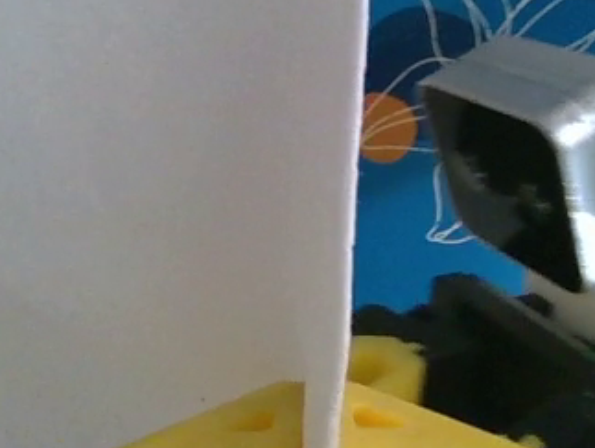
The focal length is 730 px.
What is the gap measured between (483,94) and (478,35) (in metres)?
0.429

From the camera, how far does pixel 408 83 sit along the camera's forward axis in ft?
1.868

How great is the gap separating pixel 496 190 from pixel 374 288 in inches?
20.43

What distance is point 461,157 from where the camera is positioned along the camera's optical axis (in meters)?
0.153

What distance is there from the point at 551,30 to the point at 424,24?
94mm

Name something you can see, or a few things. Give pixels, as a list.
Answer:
- white napkin [116,185]

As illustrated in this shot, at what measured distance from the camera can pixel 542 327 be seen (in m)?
0.167

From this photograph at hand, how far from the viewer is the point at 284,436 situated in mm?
77

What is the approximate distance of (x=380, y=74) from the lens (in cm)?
57.1

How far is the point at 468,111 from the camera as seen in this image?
0.465ft

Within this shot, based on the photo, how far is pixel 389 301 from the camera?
2.186 feet

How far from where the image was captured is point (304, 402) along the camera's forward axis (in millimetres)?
84

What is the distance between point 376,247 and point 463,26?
0.208 meters

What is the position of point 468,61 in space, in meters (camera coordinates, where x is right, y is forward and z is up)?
(0.036, 0.149, 0.034)

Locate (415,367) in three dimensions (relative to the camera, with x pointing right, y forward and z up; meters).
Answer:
(0.025, 0.160, -0.031)
